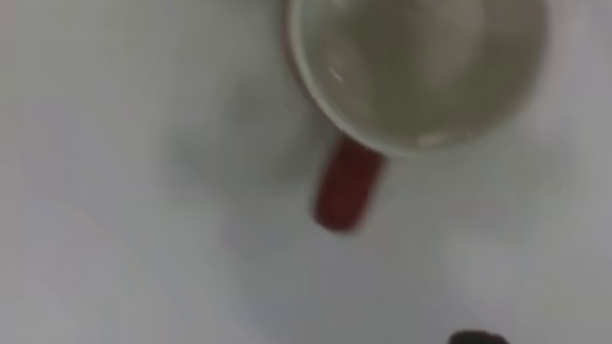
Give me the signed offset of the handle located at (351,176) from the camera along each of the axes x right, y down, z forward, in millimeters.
(9, -3, 369)
